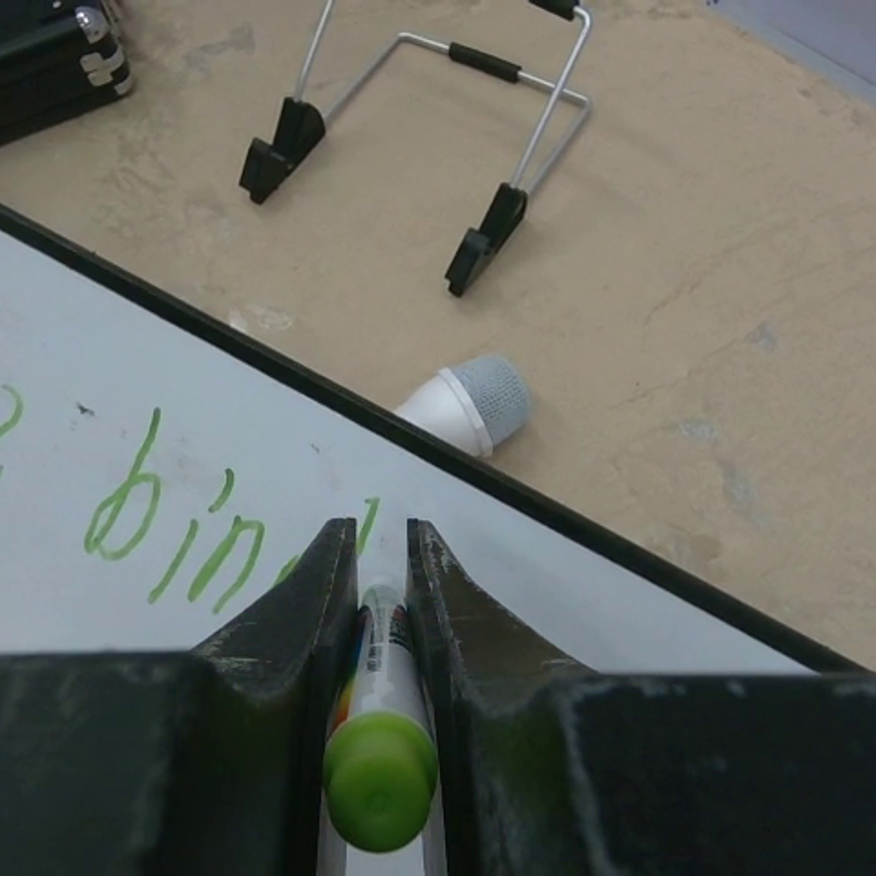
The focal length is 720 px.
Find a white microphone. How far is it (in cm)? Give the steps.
Position in the image: (475, 402)
Edge pixels: (439, 372), (502, 441)
Size in pixels = sqrt((502 - 439)^2 + (441 - 372)^2) = 93 px
Actual size: about 4.6 cm
Distance = focal length * actual size / size in pixels = 720 * 4.6 / 93 = 35.6 cm
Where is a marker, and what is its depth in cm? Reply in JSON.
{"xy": [382, 752], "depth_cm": 7.5}
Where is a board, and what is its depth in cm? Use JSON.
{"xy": [50, 460], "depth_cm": 21.4}
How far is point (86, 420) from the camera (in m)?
0.21
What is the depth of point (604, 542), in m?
0.19
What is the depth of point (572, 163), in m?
0.45
